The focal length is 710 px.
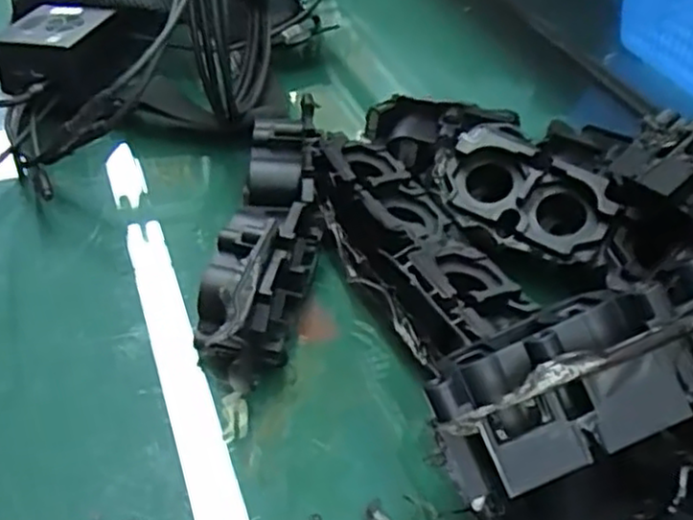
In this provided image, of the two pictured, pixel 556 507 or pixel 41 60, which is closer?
pixel 556 507

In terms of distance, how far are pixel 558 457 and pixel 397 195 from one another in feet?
0.66

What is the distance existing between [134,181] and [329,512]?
122.1 centimetres

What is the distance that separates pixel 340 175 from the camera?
1.387 ft

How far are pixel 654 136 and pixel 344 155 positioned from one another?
0.587 ft

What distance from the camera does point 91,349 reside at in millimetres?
380

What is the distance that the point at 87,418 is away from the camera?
349 millimetres

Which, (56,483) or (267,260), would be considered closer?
(56,483)

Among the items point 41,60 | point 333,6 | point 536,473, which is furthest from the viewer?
point 333,6

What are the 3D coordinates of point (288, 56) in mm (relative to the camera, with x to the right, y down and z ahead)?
(-53, -184, 637)

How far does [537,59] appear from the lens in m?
0.84

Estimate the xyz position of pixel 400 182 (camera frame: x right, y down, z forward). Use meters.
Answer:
(0.032, -0.047, 0.439)

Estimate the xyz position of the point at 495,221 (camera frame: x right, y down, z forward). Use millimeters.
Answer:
(89, -24, 444)

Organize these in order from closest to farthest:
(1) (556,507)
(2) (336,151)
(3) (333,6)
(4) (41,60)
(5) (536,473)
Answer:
(5) (536,473), (1) (556,507), (2) (336,151), (4) (41,60), (3) (333,6)

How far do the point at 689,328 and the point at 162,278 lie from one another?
4.720 ft

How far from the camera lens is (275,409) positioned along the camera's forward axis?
394mm

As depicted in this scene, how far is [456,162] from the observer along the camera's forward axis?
45.9 cm

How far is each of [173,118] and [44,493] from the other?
30.0 centimetres

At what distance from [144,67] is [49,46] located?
11.5cm

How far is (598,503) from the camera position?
1.029 feet

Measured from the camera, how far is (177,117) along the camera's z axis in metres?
0.53

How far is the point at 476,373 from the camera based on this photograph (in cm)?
28.9

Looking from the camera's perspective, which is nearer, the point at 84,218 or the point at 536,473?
the point at 536,473
